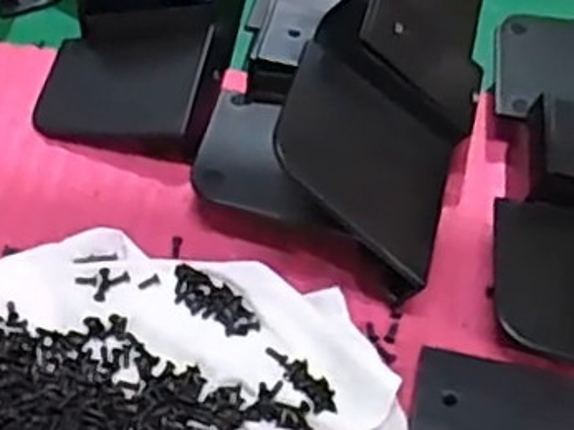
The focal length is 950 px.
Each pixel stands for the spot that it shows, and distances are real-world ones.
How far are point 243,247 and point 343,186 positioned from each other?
0.174 ft

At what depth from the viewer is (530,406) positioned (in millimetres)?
315

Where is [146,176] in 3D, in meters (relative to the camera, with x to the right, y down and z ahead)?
(-0.056, -0.015, 0.374)

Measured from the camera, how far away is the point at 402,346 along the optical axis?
333 millimetres

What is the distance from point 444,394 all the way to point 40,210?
0.535ft

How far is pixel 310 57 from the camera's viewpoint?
33.4cm

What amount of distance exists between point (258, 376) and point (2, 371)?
87mm

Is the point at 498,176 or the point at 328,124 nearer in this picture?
the point at 328,124

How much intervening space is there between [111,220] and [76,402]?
0.257 ft

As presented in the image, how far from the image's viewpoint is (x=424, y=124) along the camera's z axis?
35.2 centimetres

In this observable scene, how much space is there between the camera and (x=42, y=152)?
14.84 inches

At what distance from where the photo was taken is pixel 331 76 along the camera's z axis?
0.34 m

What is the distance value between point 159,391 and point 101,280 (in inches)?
1.94

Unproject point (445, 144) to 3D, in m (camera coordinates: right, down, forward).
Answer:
(0.056, -0.025, 0.354)

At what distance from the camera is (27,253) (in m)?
0.34

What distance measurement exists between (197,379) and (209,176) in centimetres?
7.8

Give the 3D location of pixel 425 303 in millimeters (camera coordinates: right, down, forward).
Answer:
(48, 32, 345)

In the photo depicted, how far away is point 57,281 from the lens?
0.34 meters

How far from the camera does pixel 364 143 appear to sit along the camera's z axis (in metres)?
0.33

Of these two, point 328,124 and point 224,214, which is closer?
point 328,124
